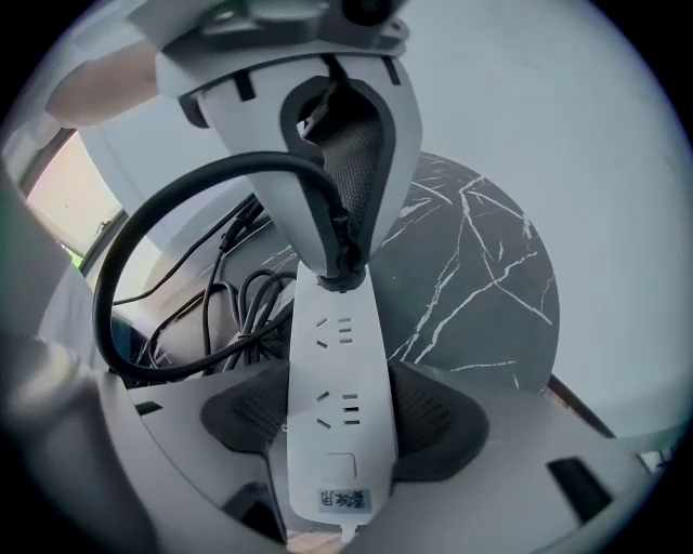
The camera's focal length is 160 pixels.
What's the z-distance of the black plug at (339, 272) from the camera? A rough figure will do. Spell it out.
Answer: Ten centimetres.
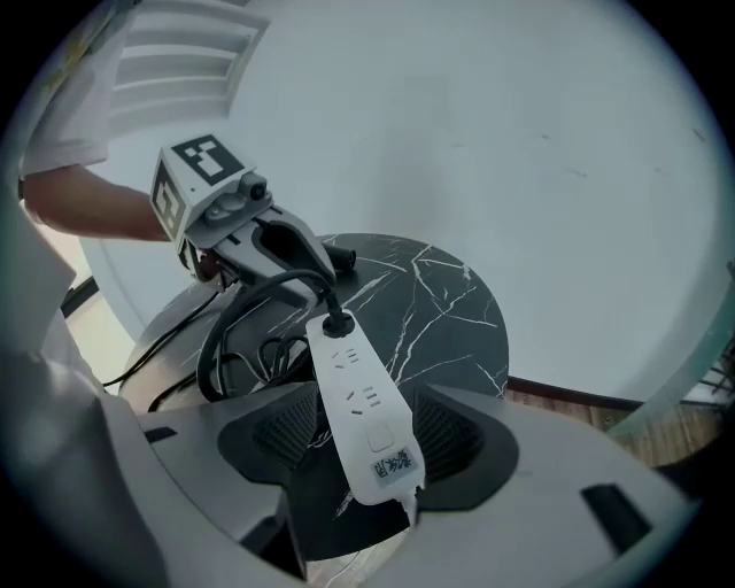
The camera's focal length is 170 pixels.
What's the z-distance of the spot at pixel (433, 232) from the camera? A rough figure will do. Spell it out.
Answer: Fifty-four centimetres.
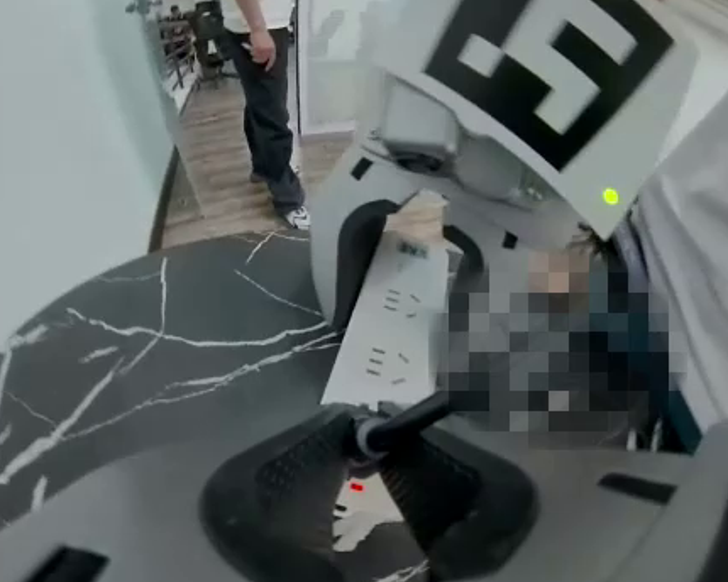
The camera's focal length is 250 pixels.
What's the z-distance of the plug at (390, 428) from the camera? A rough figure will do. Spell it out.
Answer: Seven centimetres.
